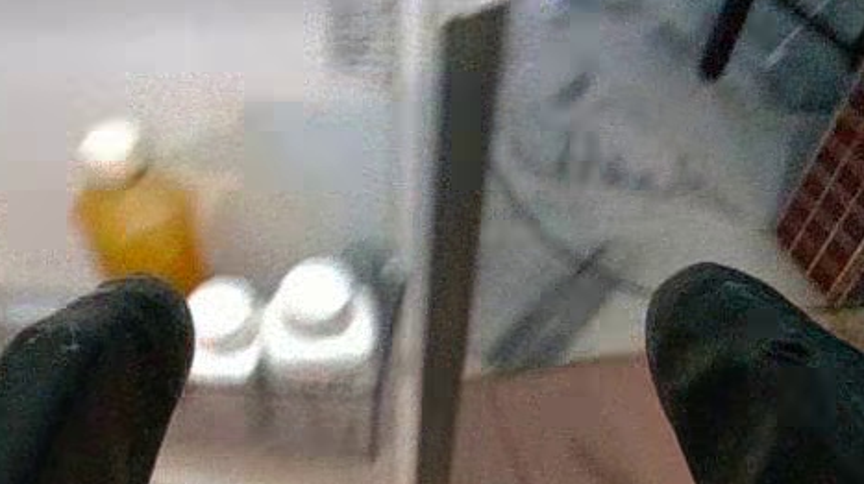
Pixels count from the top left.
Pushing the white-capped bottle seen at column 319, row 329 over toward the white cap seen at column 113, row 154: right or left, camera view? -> left
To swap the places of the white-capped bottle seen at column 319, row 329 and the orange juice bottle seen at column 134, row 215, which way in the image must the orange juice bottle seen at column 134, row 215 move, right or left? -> right
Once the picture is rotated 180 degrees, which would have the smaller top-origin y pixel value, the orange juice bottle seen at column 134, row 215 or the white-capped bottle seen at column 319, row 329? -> the white-capped bottle
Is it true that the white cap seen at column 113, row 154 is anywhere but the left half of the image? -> no
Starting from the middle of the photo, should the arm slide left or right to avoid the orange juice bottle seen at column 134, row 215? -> right
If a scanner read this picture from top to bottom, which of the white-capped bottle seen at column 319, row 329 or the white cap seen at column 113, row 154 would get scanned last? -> the white-capped bottle
